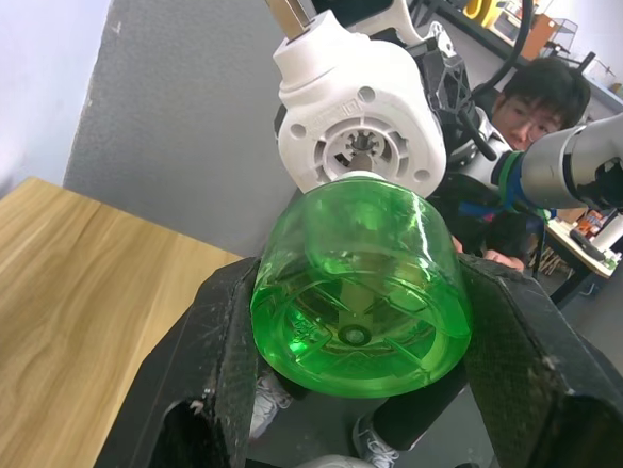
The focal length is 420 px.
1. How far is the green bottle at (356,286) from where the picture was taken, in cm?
From the viewpoint of this photo, the green bottle at (356,286) is 8.1 cm away.
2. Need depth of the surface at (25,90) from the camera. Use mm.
Seen from the camera, the surface at (25,90) lies at a depth of 496 mm.
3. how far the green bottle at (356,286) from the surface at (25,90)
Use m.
Measured point to point, the green bottle at (356,286) and the surface at (25,90) are 0.567 m apart.
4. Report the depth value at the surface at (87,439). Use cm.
The surface at (87,439) appears at a camera distance of 32.7 cm.
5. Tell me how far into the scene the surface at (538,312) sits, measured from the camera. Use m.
Along the camera's viewing axis, the surface at (538,312) is 0.068 m out.
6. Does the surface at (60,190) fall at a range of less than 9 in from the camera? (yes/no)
No.
